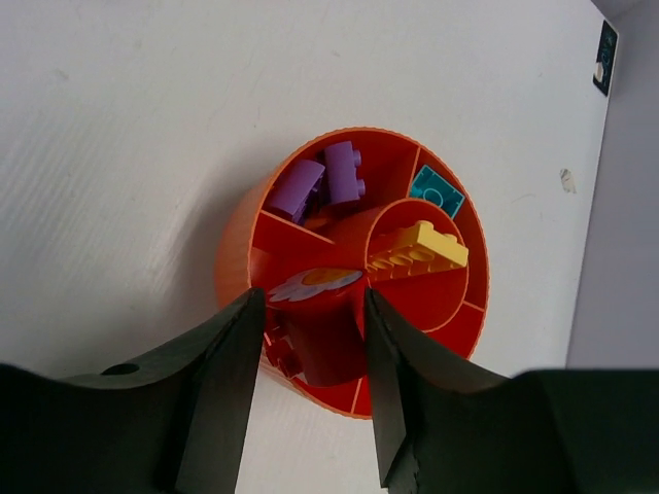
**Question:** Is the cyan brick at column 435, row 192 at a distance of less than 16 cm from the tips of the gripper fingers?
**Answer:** yes

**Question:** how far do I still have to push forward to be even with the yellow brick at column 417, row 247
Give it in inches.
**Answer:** 1.5

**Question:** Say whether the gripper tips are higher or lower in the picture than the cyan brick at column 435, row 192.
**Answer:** lower

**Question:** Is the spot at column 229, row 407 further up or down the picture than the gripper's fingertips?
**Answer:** down

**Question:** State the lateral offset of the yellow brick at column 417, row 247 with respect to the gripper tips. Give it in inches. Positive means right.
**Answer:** 1.8

